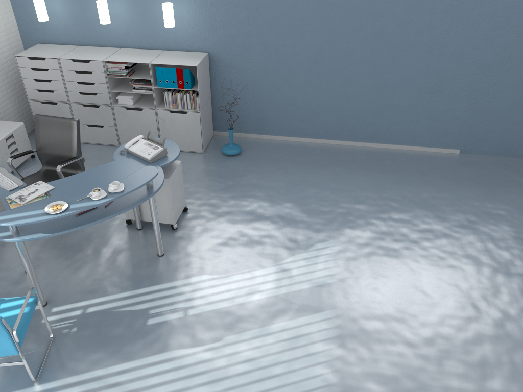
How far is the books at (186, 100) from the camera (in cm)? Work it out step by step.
Endpoints: (186, 91), (188, 109)
Actual size ~ 22.3 cm
Size in pixels = sqrt((188 - 186)**2 + (109 - 91)**2) = 18 px
Focal length ~ 450 px
Depth = focal length * actual size / size in pixels = 450 * 22.3 / 18 = 557.5 cm
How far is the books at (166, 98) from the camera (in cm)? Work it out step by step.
Endpoints: (166, 89), (167, 108)
Actual size ~ 23.3 cm
Size in pixels = sqrt((167 - 166)**2 + (108 - 89)**2) = 19 px
Depth = focal length * actual size / size in pixels = 450 * 23.3 / 19 = 551.8 cm
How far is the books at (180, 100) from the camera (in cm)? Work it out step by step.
Endpoints: (179, 90), (180, 109)
Actual size ~ 23.6 cm
Size in pixels = sqrt((180 - 179)**2 + (109 - 90)**2) = 19 px
Depth = focal length * actual size / size in pixels = 450 * 23.6 / 19 = 558.9 cm
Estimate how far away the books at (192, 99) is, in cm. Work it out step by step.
Endpoints: (191, 90), (192, 109)
Actual size ~ 23.1 cm
Size in pixels = sqrt((192 - 191)**2 + (109 - 90)**2) = 19 px
Depth = focal length * actual size / size in pixels = 450 * 23.1 / 19 = 547.1 cm
